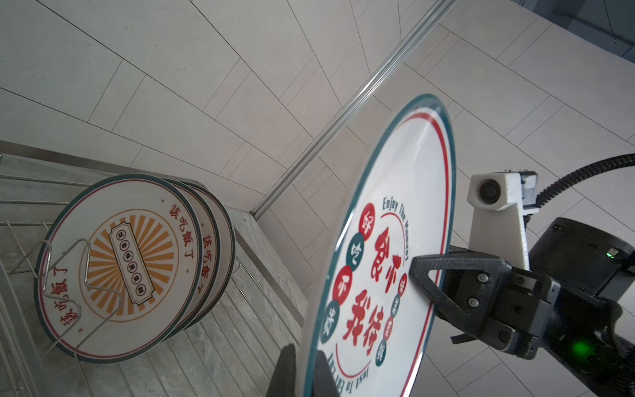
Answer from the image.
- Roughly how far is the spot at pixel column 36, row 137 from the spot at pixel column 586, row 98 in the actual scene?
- 111.1 centimeters
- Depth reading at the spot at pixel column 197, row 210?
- 27.0 centimeters
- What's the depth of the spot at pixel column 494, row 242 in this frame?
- 24.2 centimeters
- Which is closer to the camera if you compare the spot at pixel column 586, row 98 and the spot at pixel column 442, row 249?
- The spot at pixel column 442, row 249
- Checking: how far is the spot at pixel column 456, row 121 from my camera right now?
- 73.6 centimeters
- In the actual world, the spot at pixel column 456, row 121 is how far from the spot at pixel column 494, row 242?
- 58.9 centimeters
